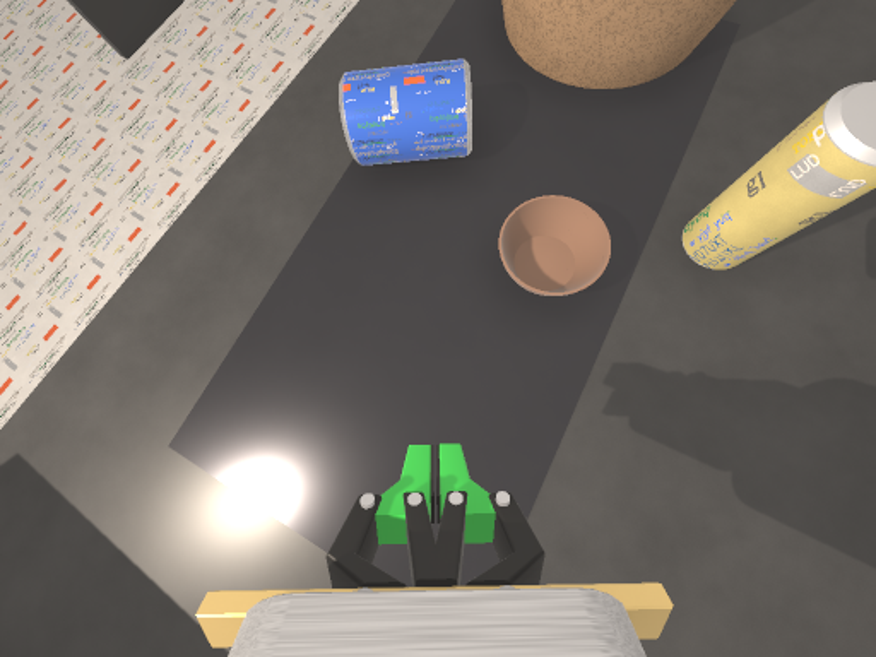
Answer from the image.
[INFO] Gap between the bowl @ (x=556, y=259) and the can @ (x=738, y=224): 0.078 metres
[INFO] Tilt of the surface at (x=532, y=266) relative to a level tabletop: 0°
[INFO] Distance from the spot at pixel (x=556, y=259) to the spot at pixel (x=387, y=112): 0.188 metres
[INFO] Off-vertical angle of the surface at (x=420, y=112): 47°
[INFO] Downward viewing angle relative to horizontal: 75°
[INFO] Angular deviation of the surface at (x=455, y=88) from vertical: 70°
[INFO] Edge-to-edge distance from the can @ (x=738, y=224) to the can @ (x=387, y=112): 0.199 metres
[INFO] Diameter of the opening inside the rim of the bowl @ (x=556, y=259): 0.081 metres
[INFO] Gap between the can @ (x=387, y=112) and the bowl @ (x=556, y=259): 0.078 metres
